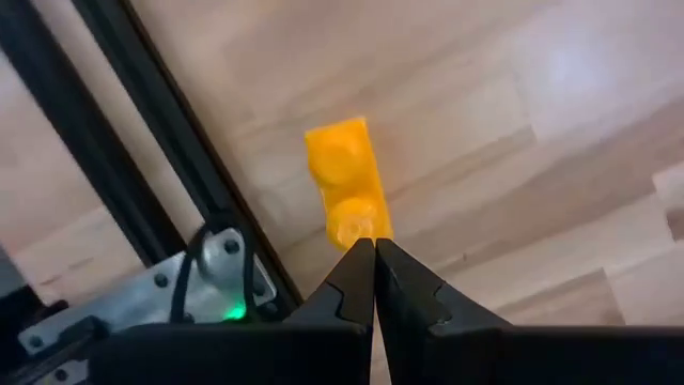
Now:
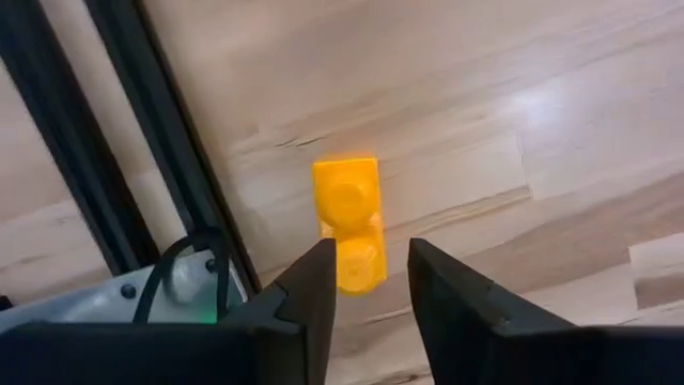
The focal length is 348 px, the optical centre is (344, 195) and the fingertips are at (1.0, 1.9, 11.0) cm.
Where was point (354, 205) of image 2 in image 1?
[345, 165]
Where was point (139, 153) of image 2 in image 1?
[154, 155]
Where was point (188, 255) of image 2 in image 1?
[209, 238]
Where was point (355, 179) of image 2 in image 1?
[343, 139]
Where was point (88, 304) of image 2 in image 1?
[130, 297]
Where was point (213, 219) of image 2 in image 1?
[225, 203]
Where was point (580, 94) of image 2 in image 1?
[570, 24]
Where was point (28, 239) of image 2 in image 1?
[73, 246]
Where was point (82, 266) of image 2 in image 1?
[121, 264]
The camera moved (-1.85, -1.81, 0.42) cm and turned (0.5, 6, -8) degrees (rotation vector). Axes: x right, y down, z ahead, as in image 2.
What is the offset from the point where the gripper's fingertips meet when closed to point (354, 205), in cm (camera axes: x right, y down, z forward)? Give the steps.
Match in image 1: (345, 165)
Lens distortion: small
Corrected for the turn = (345, 165) rotated by (-0.5, -6, 8) degrees = (313, 166)
Shift in x = 313 - 354 = -41 px
Pixels from centre = 313 - 344 = -31 px
Depth = (focal length * move right - pixels from centre * move ahead) / shift = (348 * (-1.85) - (-31) * 0.42) / (-41) = (-643.8 - (-13.02)) / (-41) = -630.78 / (-41) = 15.4 cm
Right of the camera = (x - centre x) * depth / focal length = (354 - 344) * 15.4 / 348 = 0.4 cm
Down from the camera = (y - centre y) * depth / focal length = (205 - 195) * 15.4 / 348 = 0.4 cm
Offset = (right, down, depth) - fingertips = (0.4, 0.4, 15.4) - (1.0, 1.9, 11.0) = (-0.6, -1.5, 4.4) cm
Between the fingers? no
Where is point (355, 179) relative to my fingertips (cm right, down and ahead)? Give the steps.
Match in image 1: (343, 139)
Lens distortion: small
Corrected for the turn = (343, 139) rotated by (-0.5, -6, 8) degrees = (314, 140)
Shift in x = 314 - 355 = -41 px
Pixels from centre = 314 - 344 = -30 px
Depth = (focal length * move right - pixels from centre * move ahead) / shift = (348 * (-1.85) - (-30) * 0.42) / (-41) = (-643.8 - (-12.6)) / (-41) = -631.2 / (-41) = 15.4 cm
Right of the camera = (x - centre x) * depth / focal length = (355 - 344) * 15.4 / 348 = 0.5 cm
Down from the camera = (y - centre y) * depth / focal length = (179 - 195) * 15.4 / 348 = -0.7 cm
Offset = (right, down, depth) - fingertips = (0.5, -0.7, 15.4) - (1.0, 1.9, 11.0) = (-0.5, -2.6, 4.4) cm
Between the fingers? no
